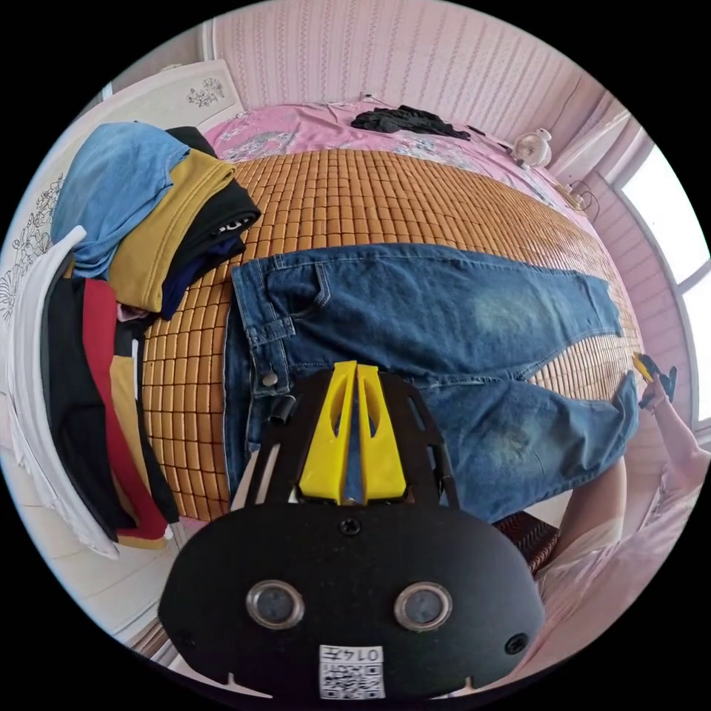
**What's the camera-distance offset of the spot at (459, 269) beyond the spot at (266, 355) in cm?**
7.3 cm

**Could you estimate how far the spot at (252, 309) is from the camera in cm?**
25.8 cm

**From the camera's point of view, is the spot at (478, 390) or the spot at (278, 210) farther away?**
the spot at (278, 210)

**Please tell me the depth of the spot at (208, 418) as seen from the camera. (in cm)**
23.4 cm

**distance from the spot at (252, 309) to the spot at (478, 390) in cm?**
32.3 cm

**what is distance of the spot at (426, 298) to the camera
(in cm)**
29.5 cm

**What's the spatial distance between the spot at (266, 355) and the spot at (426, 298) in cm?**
23.9 cm

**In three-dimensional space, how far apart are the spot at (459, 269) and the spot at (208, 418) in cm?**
45.5 cm

